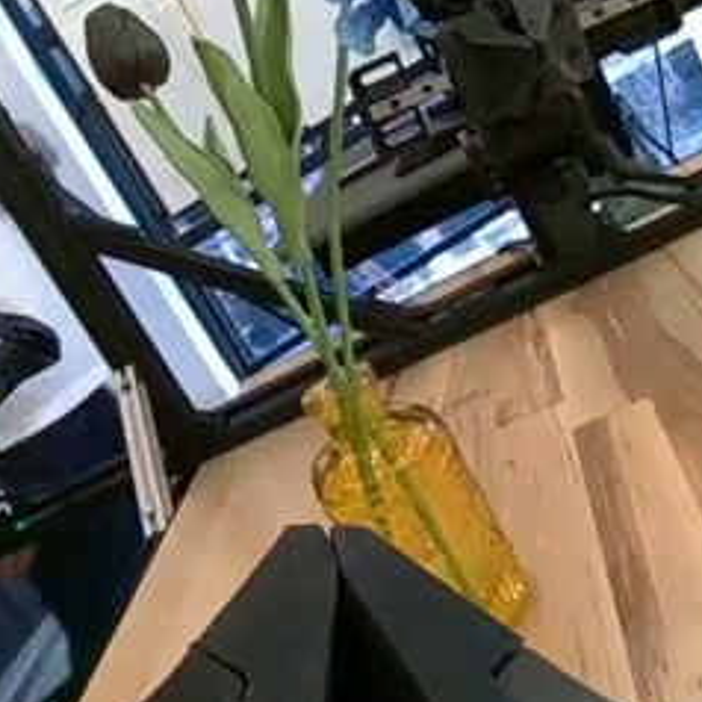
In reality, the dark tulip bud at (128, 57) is 3 centimeters wide.
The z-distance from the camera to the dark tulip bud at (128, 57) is 43 centimeters.
